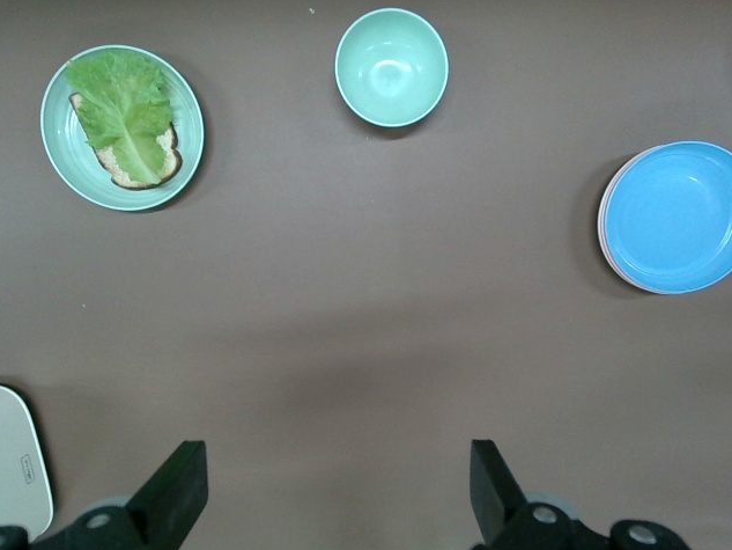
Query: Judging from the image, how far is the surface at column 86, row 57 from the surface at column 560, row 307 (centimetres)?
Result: Approximately 70.3 cm.
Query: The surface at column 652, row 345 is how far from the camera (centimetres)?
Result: Approximately 63.9 cm.
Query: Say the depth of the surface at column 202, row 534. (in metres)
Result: Approximately 0.657 m.
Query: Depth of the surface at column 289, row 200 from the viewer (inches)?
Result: Approximately 23.6 in.
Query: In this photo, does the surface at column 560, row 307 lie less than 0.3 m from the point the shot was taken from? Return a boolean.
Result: False
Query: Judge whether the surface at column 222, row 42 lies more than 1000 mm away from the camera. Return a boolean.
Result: False
